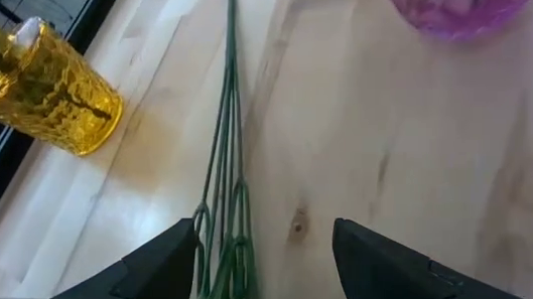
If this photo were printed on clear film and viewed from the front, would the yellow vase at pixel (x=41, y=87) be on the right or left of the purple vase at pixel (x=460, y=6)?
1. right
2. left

2

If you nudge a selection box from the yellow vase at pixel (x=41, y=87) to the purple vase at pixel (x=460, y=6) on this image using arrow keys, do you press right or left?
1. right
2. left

1

